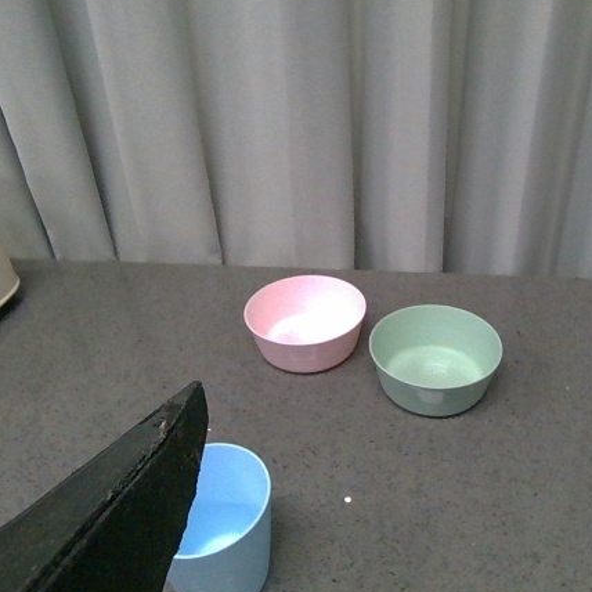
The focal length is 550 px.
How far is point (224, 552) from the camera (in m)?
0.295
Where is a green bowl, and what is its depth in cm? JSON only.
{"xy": [436, 353], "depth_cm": 54.5}
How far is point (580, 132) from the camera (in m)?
0.653
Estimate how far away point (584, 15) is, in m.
0.579
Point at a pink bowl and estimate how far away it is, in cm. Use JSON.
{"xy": [303, 321], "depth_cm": 60.0}
